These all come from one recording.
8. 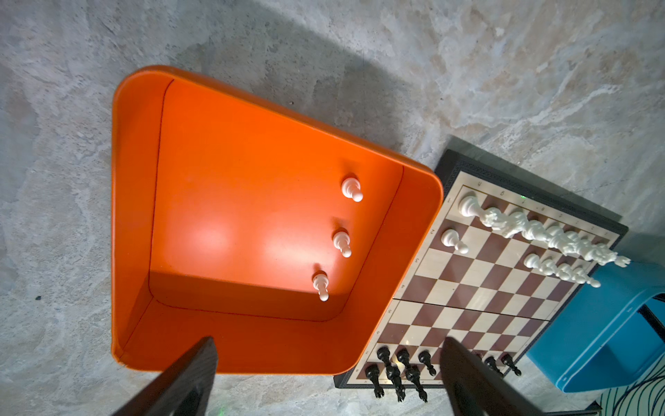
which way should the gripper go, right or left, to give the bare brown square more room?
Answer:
left
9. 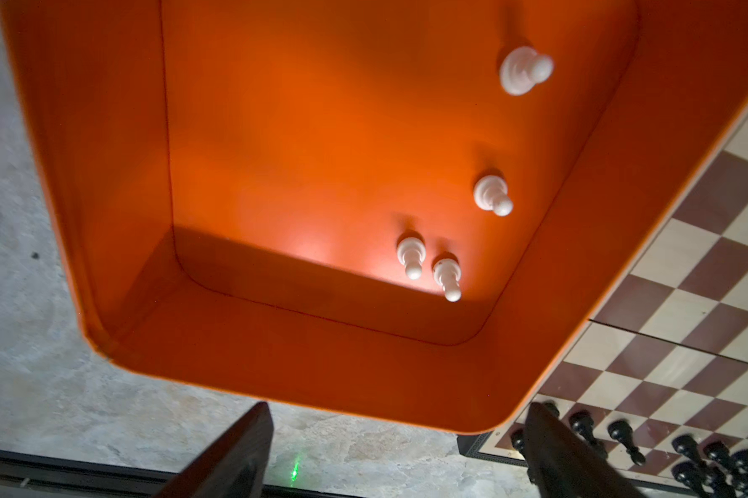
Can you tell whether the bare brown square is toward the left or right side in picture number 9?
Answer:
right
